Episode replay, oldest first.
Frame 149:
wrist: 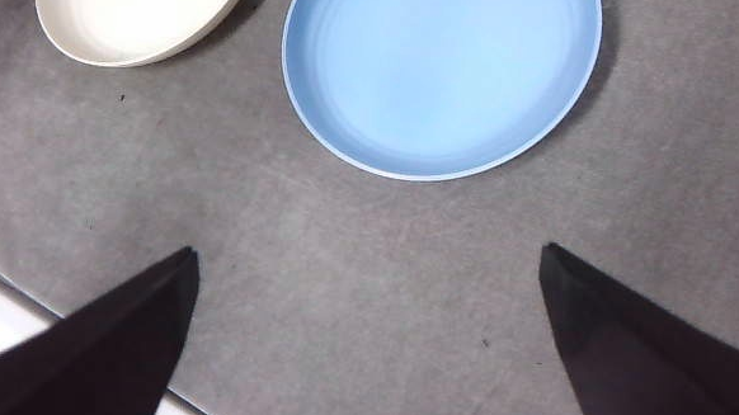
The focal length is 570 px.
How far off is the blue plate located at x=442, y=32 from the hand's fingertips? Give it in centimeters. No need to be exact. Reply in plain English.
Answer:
The blue plate located at x=442, y=32 is 28 centimeters away.
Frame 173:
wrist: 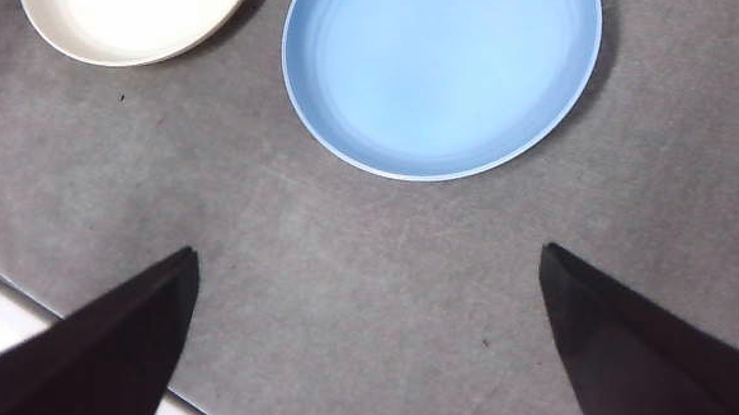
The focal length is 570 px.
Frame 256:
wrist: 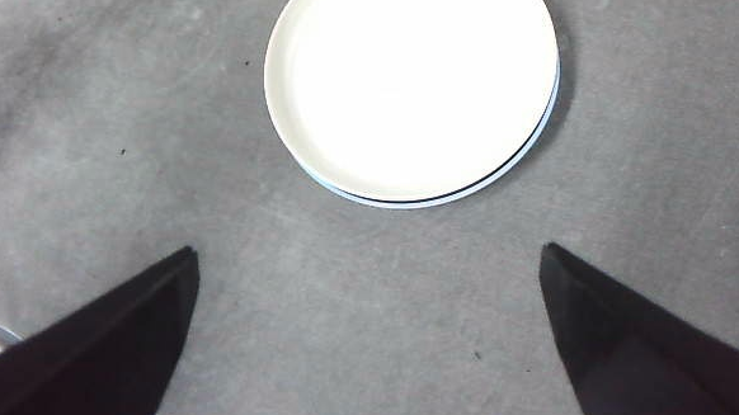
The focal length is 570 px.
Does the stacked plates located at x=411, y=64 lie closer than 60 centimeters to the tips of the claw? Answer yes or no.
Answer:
Yes.
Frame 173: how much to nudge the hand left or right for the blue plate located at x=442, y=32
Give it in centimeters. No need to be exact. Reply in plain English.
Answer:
Roughly 5 centimeters right.
